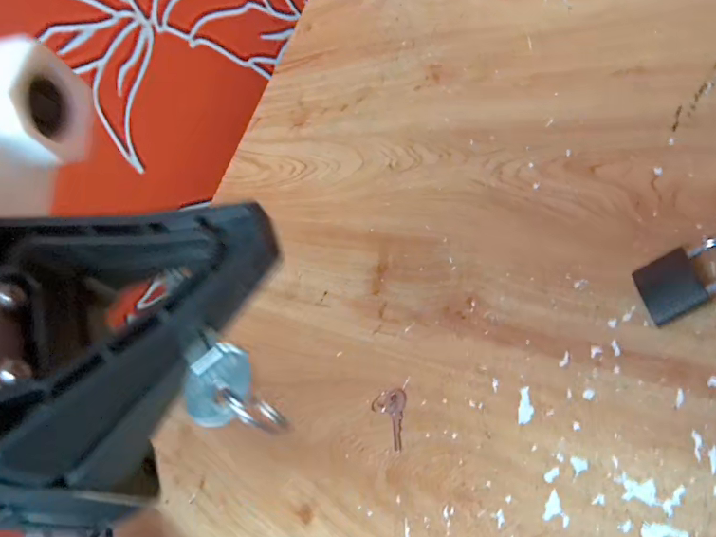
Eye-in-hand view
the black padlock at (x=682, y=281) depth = 12.4 in
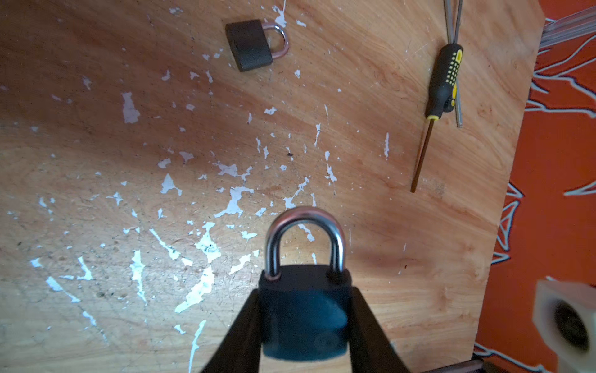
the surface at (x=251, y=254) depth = 7.6 in
